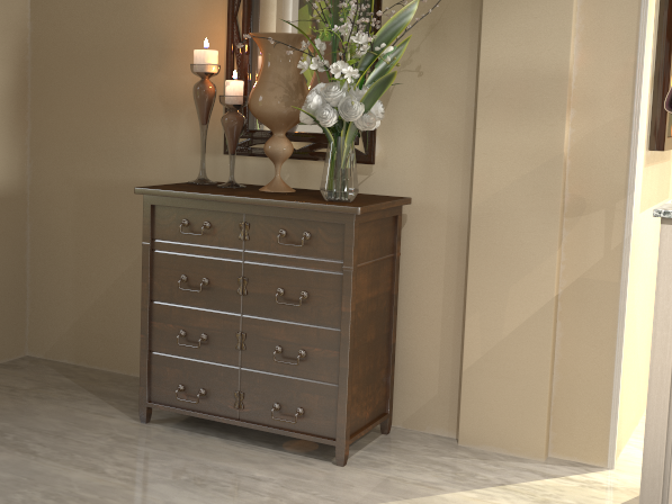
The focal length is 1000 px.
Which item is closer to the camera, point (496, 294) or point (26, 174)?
point (496, 294)

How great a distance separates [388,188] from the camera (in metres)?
3.41

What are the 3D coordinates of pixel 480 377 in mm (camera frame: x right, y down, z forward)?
(469, 408, 3288)

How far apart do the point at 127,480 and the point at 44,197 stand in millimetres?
1583

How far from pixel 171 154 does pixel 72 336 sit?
0.91 metres

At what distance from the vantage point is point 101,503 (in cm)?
274

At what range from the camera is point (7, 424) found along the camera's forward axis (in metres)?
3.34

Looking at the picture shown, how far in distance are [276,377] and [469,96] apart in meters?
1.10

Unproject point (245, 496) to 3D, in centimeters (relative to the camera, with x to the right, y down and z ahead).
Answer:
(-25, 69, 284)

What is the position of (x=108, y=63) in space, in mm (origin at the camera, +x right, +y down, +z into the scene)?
(-891, -738, 3853)

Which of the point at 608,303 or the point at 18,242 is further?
the point at 18,242

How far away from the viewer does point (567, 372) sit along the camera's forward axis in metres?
3.22

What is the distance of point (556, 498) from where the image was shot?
2934 millimetres

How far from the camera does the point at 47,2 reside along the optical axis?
13.0ft

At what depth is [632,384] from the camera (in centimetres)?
342

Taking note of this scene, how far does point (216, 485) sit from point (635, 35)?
5.99ft

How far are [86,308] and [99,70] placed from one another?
0.97 m

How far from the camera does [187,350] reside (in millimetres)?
3313

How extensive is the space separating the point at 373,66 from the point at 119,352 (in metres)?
1.57

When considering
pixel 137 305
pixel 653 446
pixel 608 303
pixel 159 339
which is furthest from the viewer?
pixel 137 305

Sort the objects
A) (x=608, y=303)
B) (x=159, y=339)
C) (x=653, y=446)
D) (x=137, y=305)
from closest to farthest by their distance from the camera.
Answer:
(x=653, y=446) < (x=608, y=303) < (x=159, y=339) < (x=137, y=305)

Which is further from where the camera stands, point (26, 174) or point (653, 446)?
point (26, 174)

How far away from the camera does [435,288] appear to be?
11.1 ft
